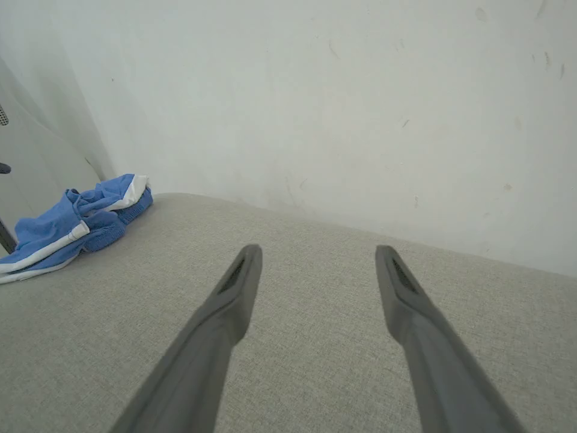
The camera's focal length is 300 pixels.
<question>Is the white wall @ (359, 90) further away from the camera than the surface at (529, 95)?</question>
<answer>yes</answer>
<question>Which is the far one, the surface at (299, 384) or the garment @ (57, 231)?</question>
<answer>The garment @ (57, 231) is the farther one.</answer>
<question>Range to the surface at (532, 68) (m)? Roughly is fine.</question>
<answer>I'd say 0.30 m.</answer>
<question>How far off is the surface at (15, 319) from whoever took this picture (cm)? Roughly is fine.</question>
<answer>32 cm.</answer>
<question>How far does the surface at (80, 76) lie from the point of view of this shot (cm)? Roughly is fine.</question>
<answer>Depth: 89 cm.</answer>
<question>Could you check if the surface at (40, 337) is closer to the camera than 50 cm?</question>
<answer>yes</answer>
